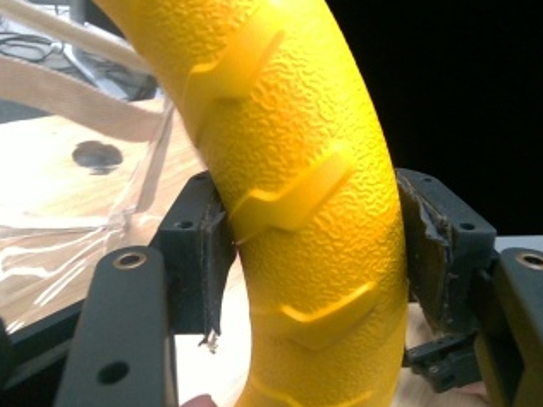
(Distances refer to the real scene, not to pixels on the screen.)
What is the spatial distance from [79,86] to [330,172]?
0.671ft

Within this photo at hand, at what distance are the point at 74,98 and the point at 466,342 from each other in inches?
12.73

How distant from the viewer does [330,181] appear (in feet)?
0.253

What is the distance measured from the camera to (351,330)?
84 millimetres

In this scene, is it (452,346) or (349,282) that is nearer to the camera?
(349,282)

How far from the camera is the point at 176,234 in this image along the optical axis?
7.7cm

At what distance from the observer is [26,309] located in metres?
0.273

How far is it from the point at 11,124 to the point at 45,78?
22.7 cm

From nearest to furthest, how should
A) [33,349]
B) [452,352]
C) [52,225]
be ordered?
[33,349] → [452,352] → [52,225]

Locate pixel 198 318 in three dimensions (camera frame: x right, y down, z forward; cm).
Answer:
(-1.6, 2.5, 8.2)

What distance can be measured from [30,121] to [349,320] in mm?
449

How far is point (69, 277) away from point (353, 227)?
11.37 inches

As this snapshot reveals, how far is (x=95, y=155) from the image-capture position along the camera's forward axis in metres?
0.408

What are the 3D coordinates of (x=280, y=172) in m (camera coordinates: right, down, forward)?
(0.002, -0.006, 0.077)

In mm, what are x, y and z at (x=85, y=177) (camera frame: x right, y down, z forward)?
(-186, -26, 381)

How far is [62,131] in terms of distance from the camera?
420mm

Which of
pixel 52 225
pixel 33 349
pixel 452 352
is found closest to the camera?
pixel 33 349

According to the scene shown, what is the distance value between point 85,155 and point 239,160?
379mm

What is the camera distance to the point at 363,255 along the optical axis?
8.1 cm

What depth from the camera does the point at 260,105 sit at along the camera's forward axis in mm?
74

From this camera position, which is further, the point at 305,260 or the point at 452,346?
the point at 452,346

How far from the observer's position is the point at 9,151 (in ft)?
1.225

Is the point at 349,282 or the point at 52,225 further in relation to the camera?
the point at 52,225
